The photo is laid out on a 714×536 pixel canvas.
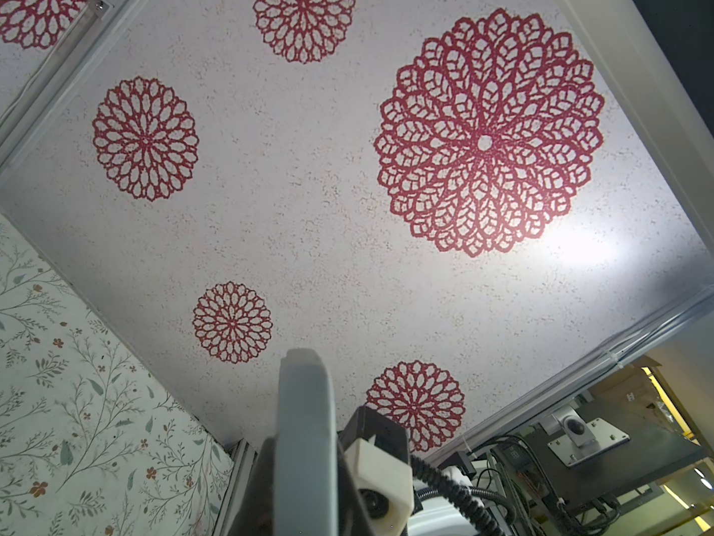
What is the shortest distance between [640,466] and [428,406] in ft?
1.067

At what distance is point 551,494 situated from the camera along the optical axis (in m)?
0.656

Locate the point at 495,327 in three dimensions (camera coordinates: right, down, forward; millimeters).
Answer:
(265, 111, 730)

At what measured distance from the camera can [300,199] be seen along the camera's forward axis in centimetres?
63.2

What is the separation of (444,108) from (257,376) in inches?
24.09

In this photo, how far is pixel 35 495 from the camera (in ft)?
1.154

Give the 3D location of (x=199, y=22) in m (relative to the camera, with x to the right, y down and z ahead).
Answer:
(-0.275, -0.400, 0.544)

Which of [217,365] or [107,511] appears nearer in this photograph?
[107,511]

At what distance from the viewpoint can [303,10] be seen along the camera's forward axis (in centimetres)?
55.9

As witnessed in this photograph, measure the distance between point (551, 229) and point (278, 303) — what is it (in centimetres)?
53.2

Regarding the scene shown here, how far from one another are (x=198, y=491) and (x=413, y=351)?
469mm

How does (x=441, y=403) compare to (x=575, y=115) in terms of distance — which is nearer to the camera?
(x=575, y=115)

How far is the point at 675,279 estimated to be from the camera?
73.6 centimetres

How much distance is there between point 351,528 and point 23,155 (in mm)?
851

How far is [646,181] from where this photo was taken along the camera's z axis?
0.686 m

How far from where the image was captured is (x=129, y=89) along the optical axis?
0.555 metres

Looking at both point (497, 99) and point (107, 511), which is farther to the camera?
point (497, 99)

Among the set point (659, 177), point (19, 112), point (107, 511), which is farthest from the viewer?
point (659, 177)

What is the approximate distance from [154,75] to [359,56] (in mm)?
368

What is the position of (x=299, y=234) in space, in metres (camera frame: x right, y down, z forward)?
(-0.118, -0.061, 0.648)

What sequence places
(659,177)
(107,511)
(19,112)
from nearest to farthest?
(107,511)
(19,112)
(659,177)

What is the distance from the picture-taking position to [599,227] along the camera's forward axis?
2.294 feet

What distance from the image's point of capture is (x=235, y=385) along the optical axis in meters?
0.711
